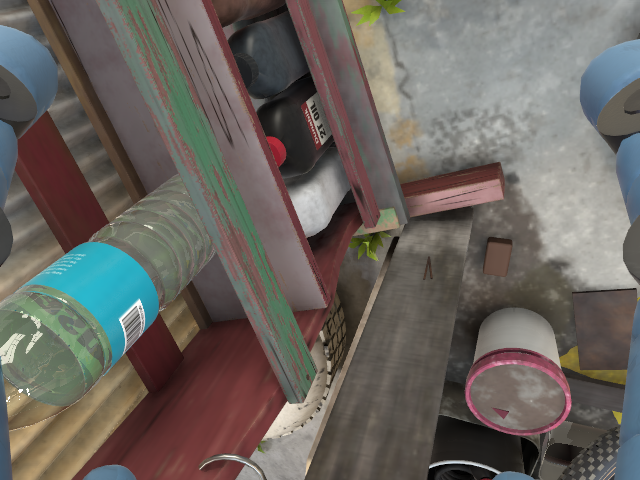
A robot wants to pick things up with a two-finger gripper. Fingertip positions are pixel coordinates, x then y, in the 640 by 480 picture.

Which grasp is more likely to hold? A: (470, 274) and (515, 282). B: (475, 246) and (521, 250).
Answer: B

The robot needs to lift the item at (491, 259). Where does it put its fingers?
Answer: [[479, 252], [515, 257]]

